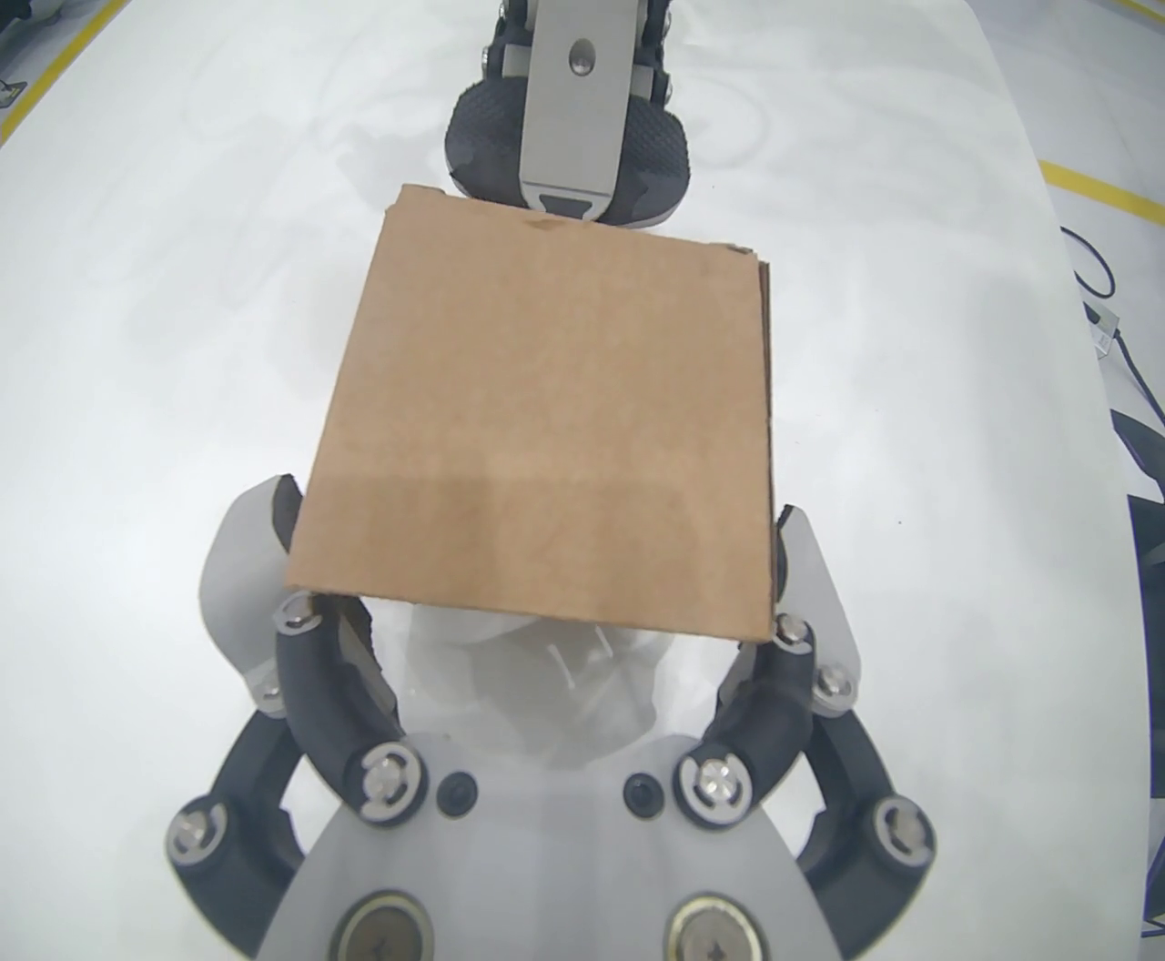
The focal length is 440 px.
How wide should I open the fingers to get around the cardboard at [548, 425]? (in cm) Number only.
8.0
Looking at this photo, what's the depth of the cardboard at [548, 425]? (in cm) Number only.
7.6
